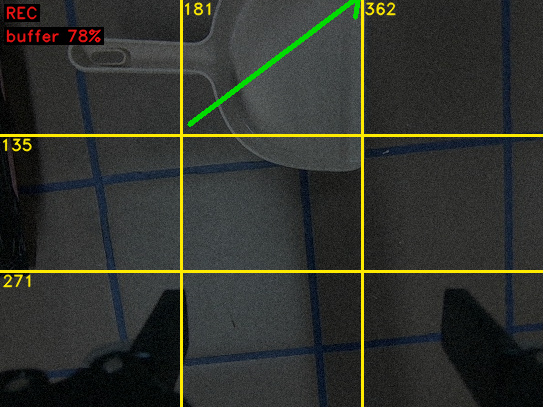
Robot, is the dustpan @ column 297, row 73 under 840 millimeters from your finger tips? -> Yes
